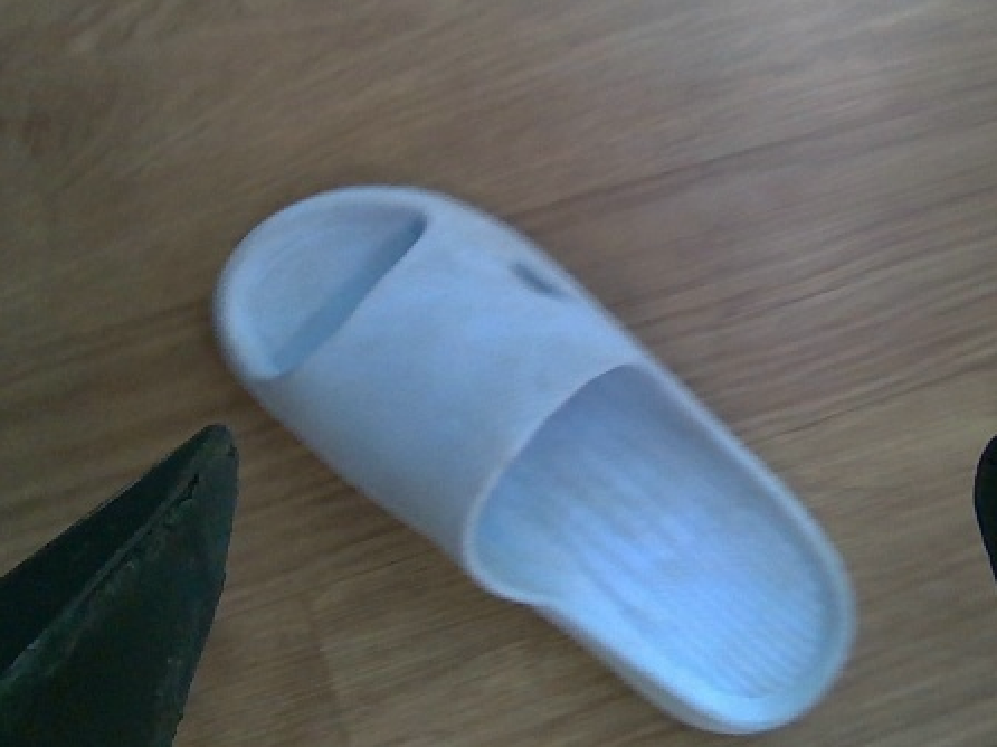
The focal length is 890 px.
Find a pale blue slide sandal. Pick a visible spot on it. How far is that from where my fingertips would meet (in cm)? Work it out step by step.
Where the fingertips would meet: pixel (604, 459), depth: about 10.0 cm
Pale blue slide sandal: pixel (425, 341), depth: about 28.6 cm
Forward = object depth - fingertip depth = 28.6 - 10.0 = 18.6 cm
Right of the fingertips: about -4.3 cm
Down from the fingertips: about 0.4 cm
Total distance = sqrt(forward^2 + right^2 + down^2) = sqrt(18.6^2 + (-4.3)^2 + 0.4^2) = 19.1 cm
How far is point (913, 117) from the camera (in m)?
0.406
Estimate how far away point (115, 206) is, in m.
0.347
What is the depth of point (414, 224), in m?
0.333
